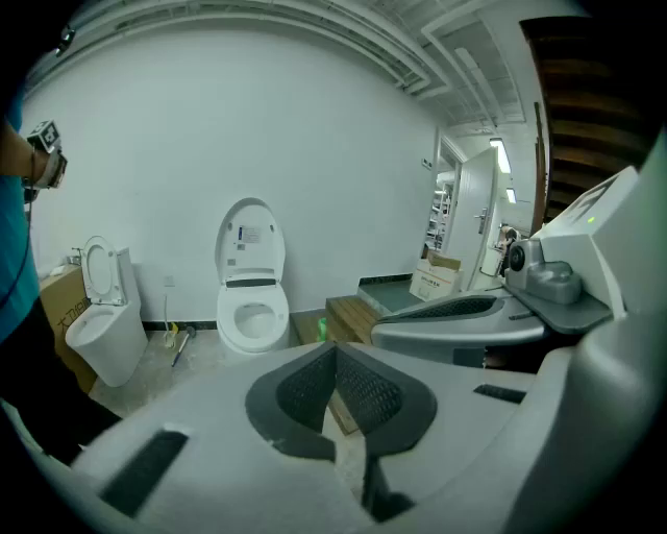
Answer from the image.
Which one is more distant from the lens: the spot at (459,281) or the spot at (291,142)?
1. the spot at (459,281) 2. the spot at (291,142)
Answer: 1. the spot at (459,281)
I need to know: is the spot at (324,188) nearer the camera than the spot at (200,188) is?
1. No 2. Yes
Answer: 1. No
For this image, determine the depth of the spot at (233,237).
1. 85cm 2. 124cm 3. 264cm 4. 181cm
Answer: 1. 85cm
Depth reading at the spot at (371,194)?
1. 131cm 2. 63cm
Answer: 1. 131cm
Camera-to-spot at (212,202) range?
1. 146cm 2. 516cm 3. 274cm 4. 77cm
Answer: 4. 77cm
